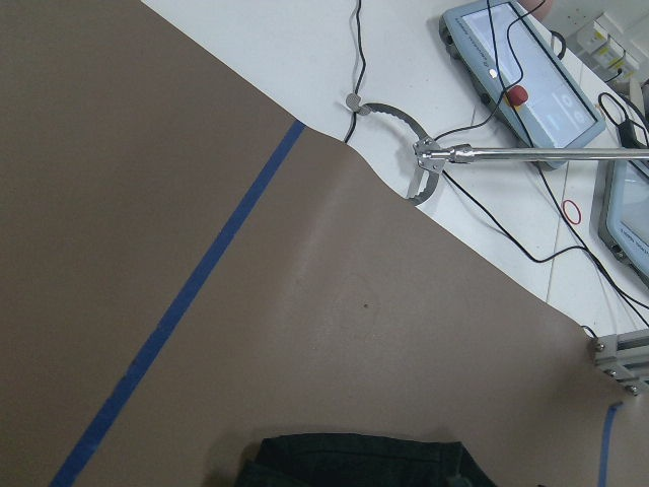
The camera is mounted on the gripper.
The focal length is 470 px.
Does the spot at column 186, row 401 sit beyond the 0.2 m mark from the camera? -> yes
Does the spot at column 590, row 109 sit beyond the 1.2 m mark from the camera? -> no
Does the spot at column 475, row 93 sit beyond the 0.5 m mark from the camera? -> yes
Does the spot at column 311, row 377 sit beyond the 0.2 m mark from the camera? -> yes
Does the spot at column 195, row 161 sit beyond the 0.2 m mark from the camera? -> yes
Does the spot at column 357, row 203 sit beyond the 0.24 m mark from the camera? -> yes
